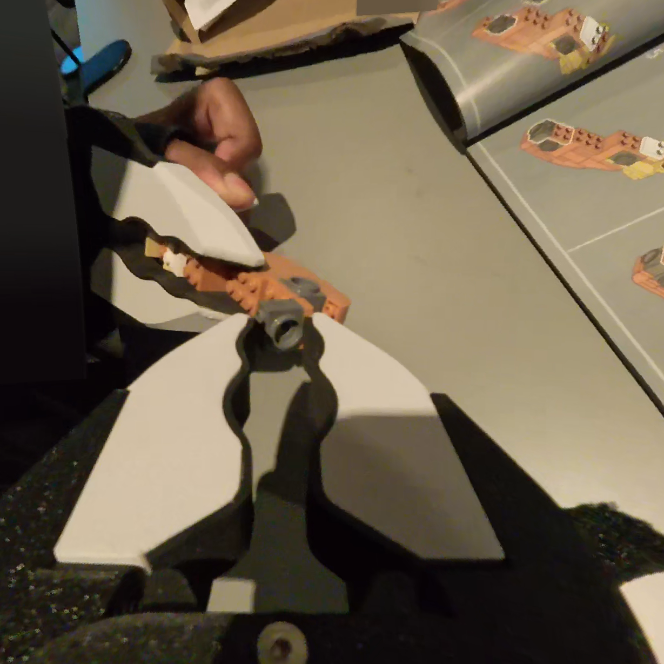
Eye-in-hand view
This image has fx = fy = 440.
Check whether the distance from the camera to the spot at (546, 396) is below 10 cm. no
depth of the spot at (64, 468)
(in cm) approx. 7.0 cm
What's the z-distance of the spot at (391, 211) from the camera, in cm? approx. 27.3 cm
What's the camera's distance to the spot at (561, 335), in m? approx. 0.214 m
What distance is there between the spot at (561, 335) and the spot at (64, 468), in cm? approx. 20.9 cm
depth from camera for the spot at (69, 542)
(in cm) approx. 5.9 cm
